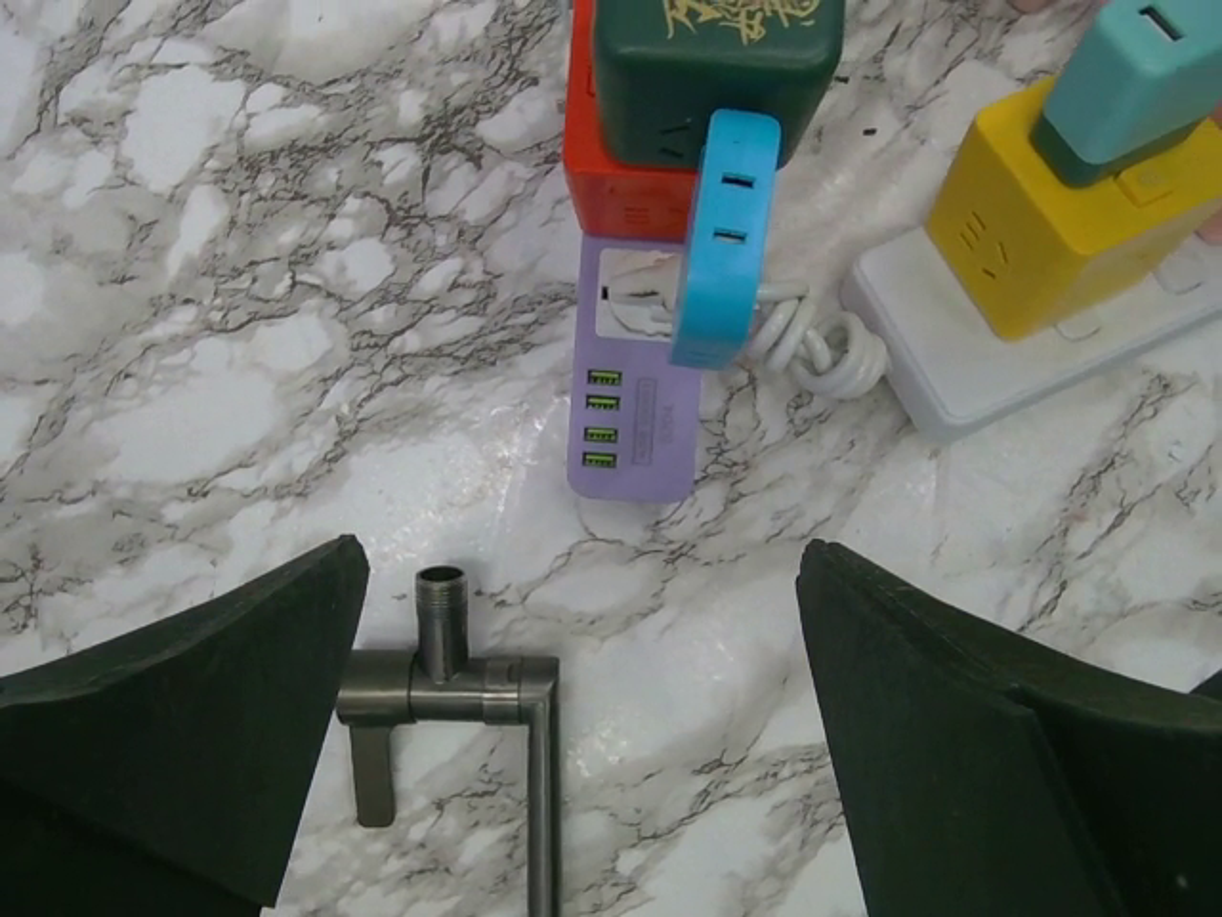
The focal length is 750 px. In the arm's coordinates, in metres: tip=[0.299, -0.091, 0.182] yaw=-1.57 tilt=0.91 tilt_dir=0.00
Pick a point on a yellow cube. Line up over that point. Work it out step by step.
Yellow cube: at (1037, 249)
Where the gripper would land: (602, 526)
Gap right in the picture ≈ 0.137 m
Gap up in the picture ≈ 0.089 m
Picture right, in the arm's axes = (cos(yaw), sin(yaw)) = (cos(-1.57), sin(-1.57)) = (0.001, -1.000)
Picture up, in the arm's axes = (-sin(yaw), cos(yaw)) = (1.000, 0.001)
Move = gap right × picture right + gap up × picture up = 0.137 × (0.001, -1.000) + 0.089 × (1.000, 0.001) = (0.089, -0.137) m
New position = tip + move = (0.299, -0.091) + (0.089, -0.137) = (0.388, -0.228) m
Length of the move = √(0.089² + (-0.137)²) = 0.163 m
Lined up already (within 0.02 m)? 0.163 ≥ 0.02, so no
